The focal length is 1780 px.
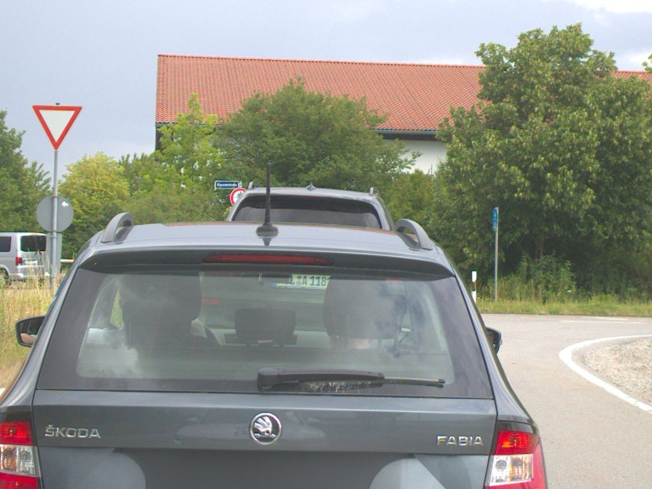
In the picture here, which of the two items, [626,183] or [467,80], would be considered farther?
[467,80]

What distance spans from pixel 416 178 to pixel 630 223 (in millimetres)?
14493

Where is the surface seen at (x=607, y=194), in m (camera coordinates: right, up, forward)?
(7.90, 1.39, 50.04)

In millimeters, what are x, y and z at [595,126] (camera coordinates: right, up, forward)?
(7667, 3326, 50648)

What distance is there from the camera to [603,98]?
51.1 m

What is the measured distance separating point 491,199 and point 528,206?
3.55 ft

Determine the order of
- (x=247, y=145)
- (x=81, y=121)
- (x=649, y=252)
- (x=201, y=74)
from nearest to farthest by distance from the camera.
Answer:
1. (x=81, y=121)
2. (x=649, y=252)
3. (x=247, y=145)
4. (x=201, y=74)

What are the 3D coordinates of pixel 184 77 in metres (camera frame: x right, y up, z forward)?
(-6.00, 7.06, 75.34)

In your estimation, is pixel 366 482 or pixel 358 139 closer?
pixel 366 482

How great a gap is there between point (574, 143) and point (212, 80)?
27275 mm

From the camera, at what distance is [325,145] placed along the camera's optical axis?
191 ft

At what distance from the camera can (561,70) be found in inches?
2040

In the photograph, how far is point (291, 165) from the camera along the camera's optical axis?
59511 mm

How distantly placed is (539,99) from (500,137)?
6.76ft

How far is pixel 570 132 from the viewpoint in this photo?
50675 millimetres

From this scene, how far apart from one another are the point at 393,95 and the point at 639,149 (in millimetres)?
23918

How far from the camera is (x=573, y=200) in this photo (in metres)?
50.4

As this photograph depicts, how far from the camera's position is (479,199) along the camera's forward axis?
51183mm

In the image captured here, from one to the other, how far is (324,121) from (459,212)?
20.0 ft

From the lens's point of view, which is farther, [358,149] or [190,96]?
[190,96]

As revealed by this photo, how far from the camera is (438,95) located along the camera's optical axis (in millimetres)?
74368

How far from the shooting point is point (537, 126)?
176 ft

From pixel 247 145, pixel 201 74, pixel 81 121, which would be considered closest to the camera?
pixel 81 121
